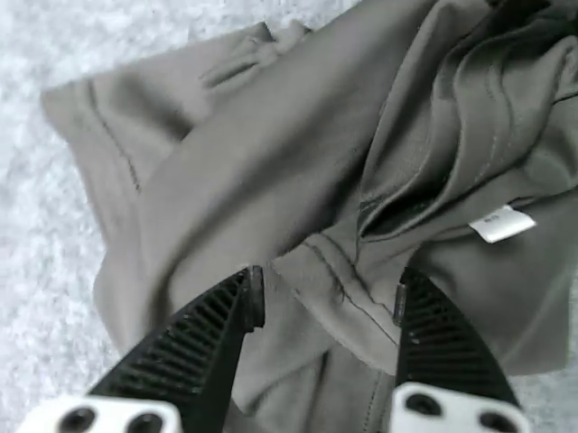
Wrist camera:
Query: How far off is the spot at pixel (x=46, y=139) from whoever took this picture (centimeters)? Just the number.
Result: 17.0
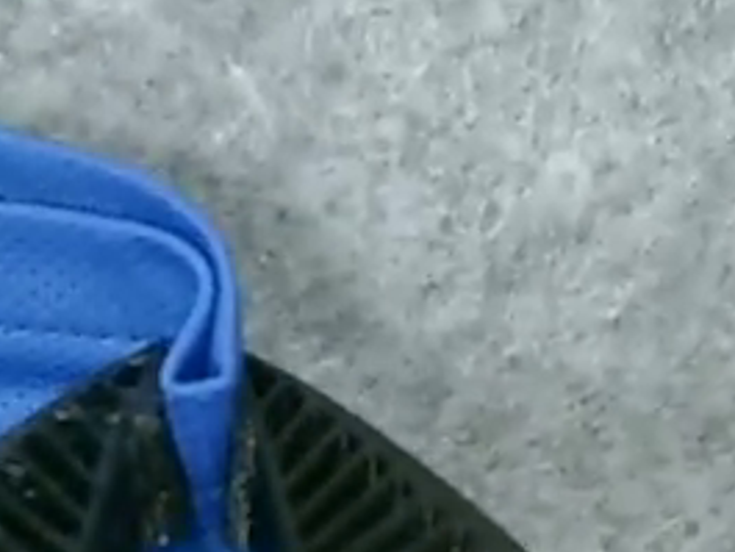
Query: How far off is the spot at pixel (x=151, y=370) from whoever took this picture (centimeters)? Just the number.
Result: 11.9
